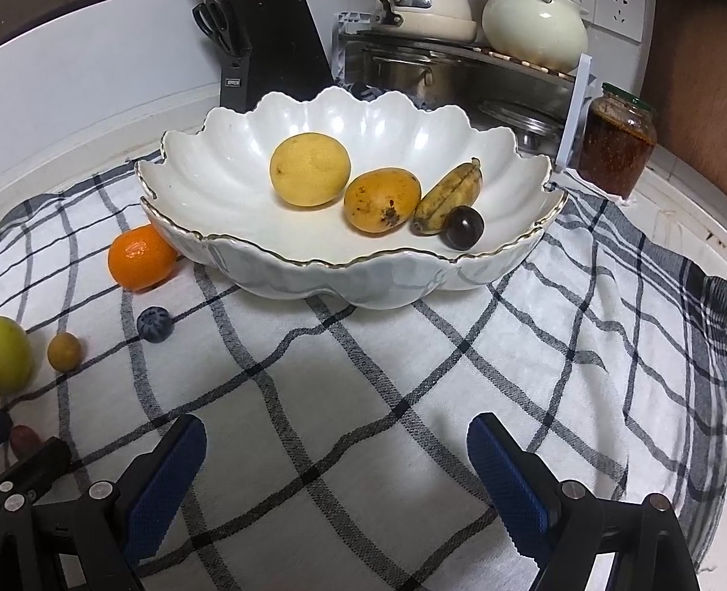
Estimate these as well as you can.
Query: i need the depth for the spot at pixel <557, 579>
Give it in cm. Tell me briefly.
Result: From where the picture was taken, the spot at pixel <557, 579> is about 3.9 centimetres away.
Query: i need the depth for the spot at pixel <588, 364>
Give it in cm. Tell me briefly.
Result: From where the picture was taken, the spot at pixel <588, 364> is about 17.1 centimetres away.
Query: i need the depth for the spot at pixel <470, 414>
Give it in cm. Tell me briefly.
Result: From where the picture was taken, the spot at pixel <470, 414> is about 15.3 centimetres away.
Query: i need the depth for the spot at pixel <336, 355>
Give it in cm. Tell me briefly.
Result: From where the picture was taken, the spot at pixel <336, 355> is about 17.3 centimetres away.
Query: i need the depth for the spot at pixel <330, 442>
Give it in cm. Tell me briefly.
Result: From where the picture was taken, the spot at pixel <330, 442> is about 14.0 centimetres away.
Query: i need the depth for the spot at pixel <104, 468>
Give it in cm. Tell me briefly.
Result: From where the picture was taken, the spot at pixel <104, 468> is about 11.4 centimetres away.
